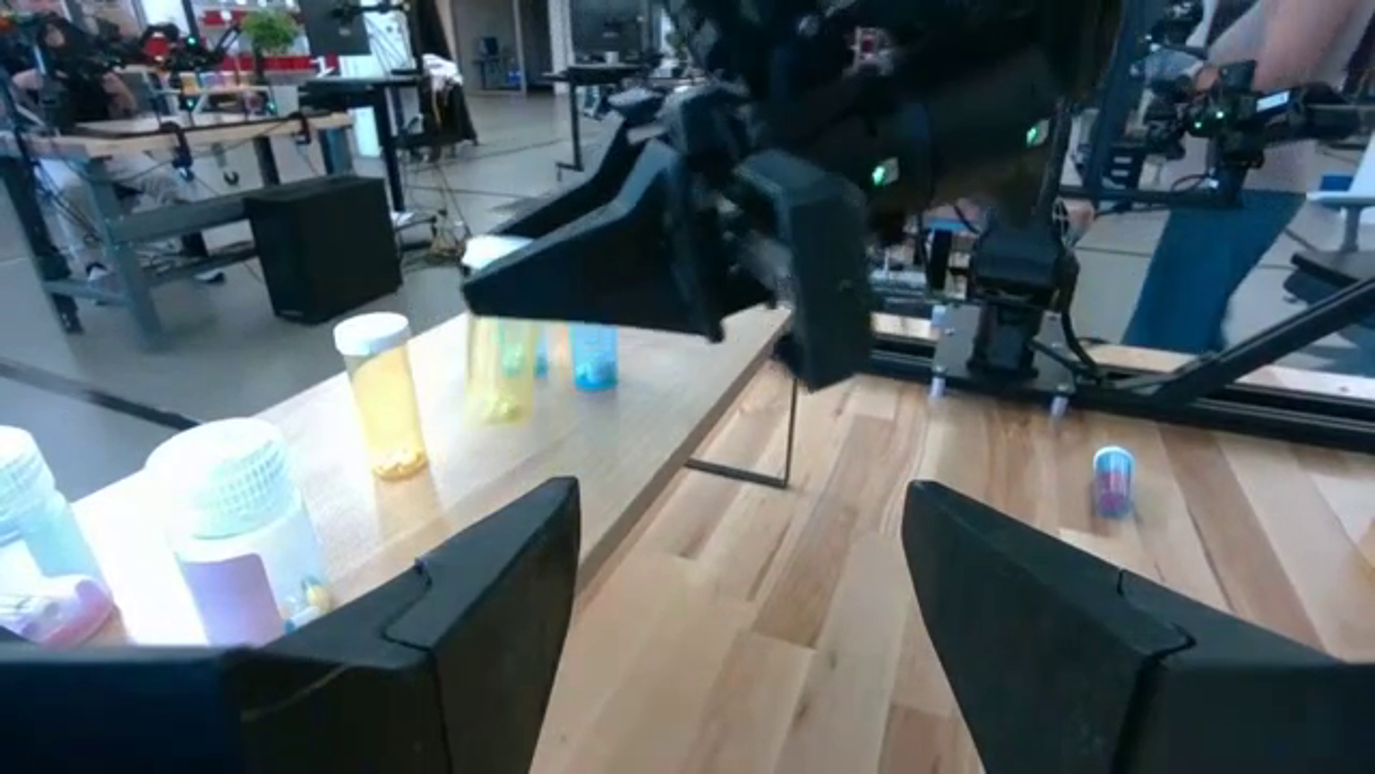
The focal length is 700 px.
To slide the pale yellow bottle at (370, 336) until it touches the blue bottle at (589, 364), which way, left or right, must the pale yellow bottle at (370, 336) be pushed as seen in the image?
right
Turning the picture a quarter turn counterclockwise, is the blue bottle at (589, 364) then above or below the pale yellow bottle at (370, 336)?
above
